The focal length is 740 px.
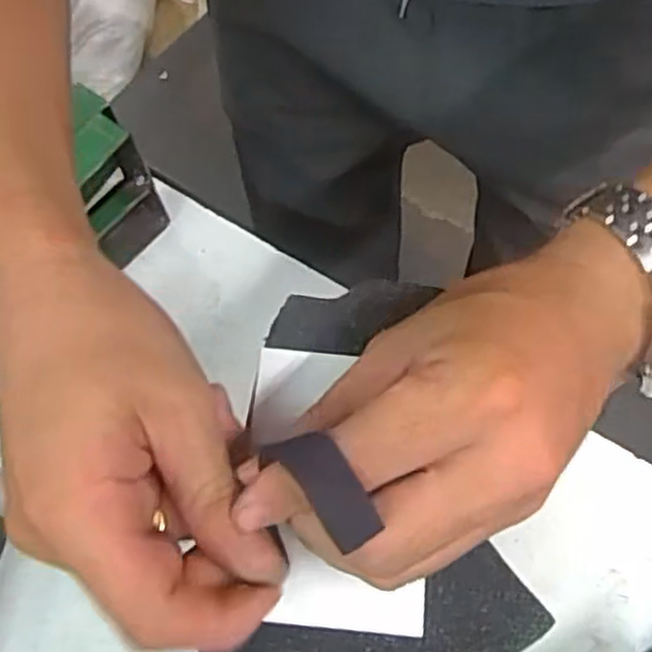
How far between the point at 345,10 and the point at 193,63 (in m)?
1.116

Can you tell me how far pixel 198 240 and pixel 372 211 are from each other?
0.676ft

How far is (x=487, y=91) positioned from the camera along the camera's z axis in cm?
52.9

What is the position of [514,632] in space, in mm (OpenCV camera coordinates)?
(60, 99, 230)

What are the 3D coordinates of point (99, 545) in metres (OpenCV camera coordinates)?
(-0.063, 0.062, 0.200)

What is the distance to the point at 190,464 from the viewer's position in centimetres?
23.1

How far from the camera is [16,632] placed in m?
0.468

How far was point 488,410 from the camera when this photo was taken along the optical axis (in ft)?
0.648

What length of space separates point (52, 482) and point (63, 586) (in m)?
0.323

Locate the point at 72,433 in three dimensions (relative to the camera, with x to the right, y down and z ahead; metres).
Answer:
(-0.074, 0.032, 0.211)

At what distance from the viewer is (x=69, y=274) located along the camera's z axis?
0.244 metres

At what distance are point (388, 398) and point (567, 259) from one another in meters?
0.091

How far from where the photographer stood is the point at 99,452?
8.31 inches

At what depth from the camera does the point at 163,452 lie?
0.233 meters

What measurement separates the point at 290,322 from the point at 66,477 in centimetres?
11.2

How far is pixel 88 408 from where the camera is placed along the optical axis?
8.40 inches

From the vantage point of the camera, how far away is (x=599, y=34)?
488 mm
